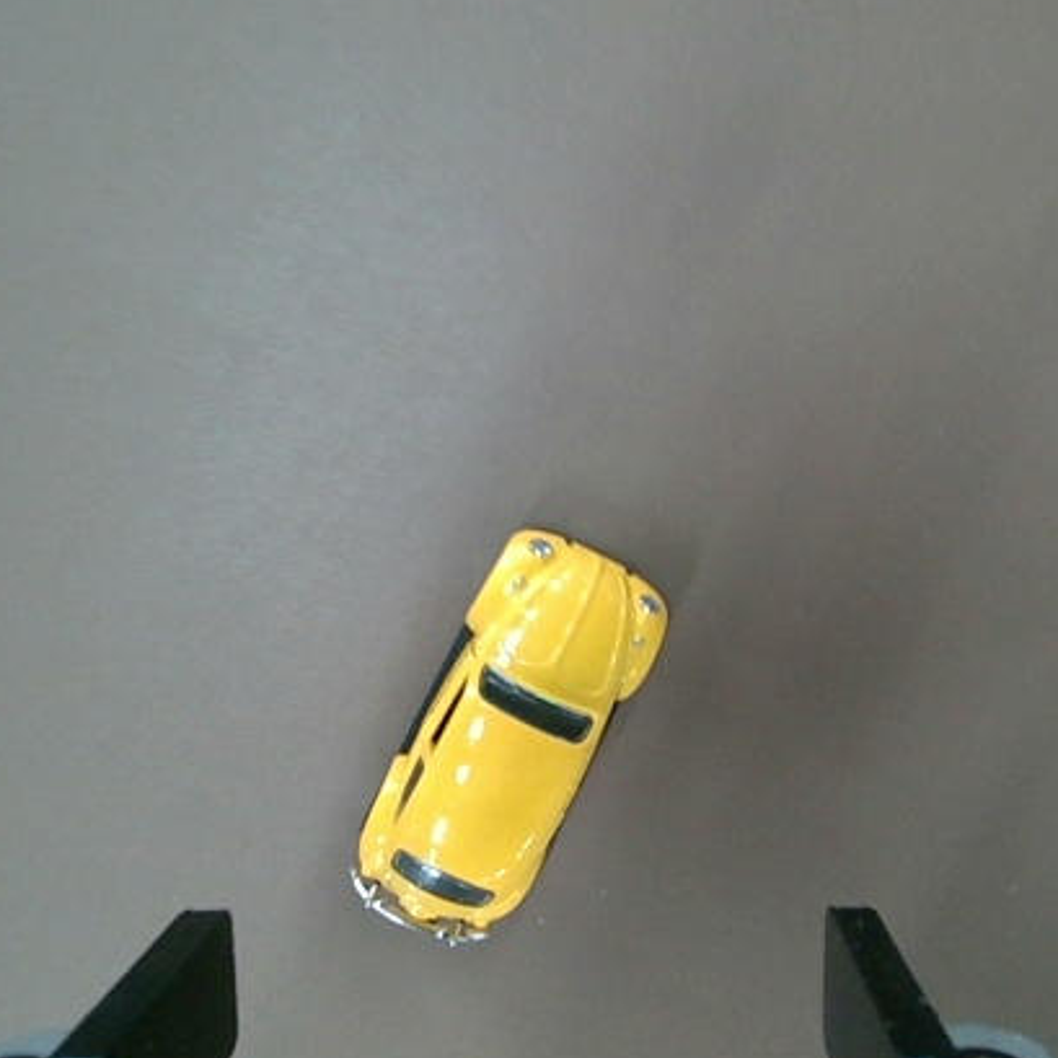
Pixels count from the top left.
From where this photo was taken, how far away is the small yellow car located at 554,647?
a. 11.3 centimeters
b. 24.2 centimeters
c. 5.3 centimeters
b.
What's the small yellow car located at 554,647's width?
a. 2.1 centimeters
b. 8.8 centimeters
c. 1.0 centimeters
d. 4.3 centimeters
d.
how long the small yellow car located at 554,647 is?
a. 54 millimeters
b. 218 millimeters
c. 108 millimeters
c.
